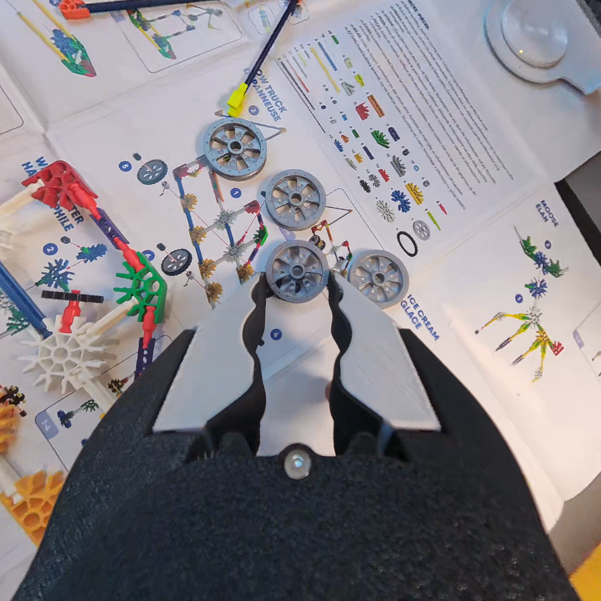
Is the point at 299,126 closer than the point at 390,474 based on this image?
No

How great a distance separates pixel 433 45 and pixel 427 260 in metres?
0.175

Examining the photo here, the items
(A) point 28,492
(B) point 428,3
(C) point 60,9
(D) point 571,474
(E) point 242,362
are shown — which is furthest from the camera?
(B) point 428,3

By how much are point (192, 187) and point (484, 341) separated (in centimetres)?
21.8

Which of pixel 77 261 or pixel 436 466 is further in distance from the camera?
pixel 77 261

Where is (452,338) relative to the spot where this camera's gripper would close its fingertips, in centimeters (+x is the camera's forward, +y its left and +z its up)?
(1.9, -10.4, -4.0)

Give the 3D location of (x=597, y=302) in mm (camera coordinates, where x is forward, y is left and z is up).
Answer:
(196, -231, -2)

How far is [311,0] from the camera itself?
183 mm

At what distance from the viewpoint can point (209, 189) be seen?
157 millimetres

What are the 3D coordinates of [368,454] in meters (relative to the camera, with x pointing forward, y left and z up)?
(0.056, -0.015, -0.034)

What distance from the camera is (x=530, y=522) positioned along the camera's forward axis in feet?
0.154

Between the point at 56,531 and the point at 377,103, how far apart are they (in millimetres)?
254

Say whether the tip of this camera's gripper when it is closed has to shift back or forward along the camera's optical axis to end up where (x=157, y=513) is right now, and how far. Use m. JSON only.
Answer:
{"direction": "back", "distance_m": 0.108}

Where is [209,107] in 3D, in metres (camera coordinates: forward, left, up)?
(0.162, 0.058, 0.124)

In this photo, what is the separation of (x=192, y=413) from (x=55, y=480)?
0.400 feet

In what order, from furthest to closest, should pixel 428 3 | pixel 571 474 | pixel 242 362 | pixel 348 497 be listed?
pixel 428 3 → pixel 571 474 → pixel 242 362 → pixel 348 497

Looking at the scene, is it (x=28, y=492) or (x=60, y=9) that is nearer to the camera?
(x=28, y=492)

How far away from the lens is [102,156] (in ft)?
0.484

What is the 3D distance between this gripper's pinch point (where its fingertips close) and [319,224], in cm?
4.0

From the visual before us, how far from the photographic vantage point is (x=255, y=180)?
16.2 cm

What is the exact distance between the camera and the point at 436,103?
193 millimetres

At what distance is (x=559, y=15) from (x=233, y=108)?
30.4 centimetres

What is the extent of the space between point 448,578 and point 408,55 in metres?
0.284

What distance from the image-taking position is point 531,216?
0.195m

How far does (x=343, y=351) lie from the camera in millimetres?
104

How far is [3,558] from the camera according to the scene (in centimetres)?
11.8

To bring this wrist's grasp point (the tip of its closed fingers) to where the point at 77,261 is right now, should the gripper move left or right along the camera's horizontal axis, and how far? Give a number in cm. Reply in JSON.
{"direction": "left", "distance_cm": 12.3}
